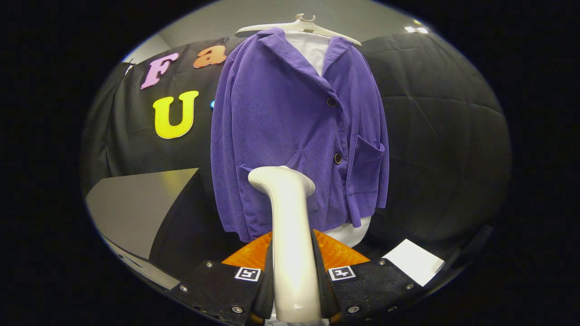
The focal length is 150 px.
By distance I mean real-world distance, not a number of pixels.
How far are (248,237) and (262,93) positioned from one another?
0.33m

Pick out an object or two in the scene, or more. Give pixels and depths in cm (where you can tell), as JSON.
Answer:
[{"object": "white garment steamer", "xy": [290, 226], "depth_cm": 11.5}, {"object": "white sheet", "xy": [415, 260]}, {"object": "purple corduroy jacket", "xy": [290, 131], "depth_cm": 26.6}, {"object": "white shirt", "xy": [312, 50]}, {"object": "pale hanger", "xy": [299, 25]}]

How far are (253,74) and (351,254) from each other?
0.33 m

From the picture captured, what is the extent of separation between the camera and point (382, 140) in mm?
331

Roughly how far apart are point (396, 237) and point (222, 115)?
3.480 feet

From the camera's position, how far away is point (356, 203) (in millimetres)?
319

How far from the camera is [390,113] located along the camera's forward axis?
2.050 ft

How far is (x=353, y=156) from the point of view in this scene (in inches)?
11.58

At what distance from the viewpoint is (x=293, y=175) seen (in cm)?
17.0

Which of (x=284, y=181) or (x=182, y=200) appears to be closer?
(x=284, y=181)

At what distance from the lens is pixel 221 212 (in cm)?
27.8

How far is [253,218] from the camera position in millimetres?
267

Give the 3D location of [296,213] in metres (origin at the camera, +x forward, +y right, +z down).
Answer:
(0.127, 0.002, 0.046)

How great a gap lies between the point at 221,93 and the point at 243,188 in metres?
0.22

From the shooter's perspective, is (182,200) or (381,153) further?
(381,153)

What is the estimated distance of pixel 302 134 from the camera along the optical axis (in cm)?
27.3

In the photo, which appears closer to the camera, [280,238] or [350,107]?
[280,238]

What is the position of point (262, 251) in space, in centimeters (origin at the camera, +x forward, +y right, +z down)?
(10.0, -2.6, 7.5)
